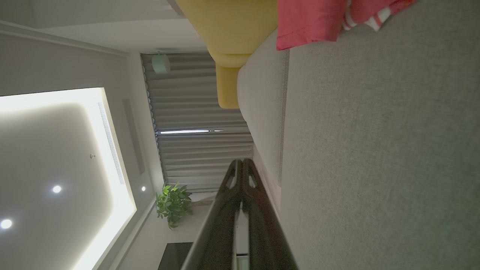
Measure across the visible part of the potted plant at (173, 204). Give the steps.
Real span ≈ 71.1 cm
Endpoints: (172, 187), (175, 227)
Span in the image = √((175 − 172)² + (227 − 187)²) = 40 px
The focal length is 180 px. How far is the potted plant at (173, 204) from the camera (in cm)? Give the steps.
Distance = focal length × real span / span in the image = 180 × 71.1 / 40 = 319.9 cm
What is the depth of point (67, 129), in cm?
220.3
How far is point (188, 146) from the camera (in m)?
3.905
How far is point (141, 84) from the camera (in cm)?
333.5
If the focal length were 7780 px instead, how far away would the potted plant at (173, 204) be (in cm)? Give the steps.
Distance = focal length × real span / span in the image = 7780 × 71.1 / 40 = 13829.0 cm
